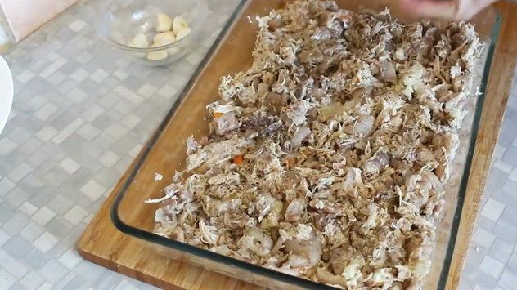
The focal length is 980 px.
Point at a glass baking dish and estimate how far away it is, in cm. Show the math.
Position in the image: (239, 60)
Edges: (111, 210), (497, 27)
Size in pixels = sqrt((497 - 111)**2 + (210 - 27)**2) = 427 px
Real size ~ 38.9 cm
Distance = focal length * real size / size in pixels = 980 * 38.9 / 427 = 89.3 cm
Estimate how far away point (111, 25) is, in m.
0.992
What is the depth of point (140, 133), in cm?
92.1
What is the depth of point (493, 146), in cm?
88.9
